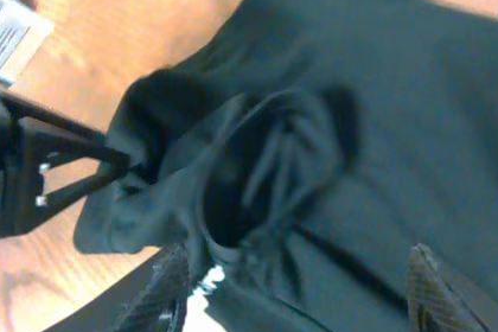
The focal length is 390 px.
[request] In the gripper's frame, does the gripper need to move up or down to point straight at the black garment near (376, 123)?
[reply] Down.
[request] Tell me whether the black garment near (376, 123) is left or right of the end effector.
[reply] Right.
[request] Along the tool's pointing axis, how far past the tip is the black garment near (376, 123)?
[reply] About 19.6 cm.
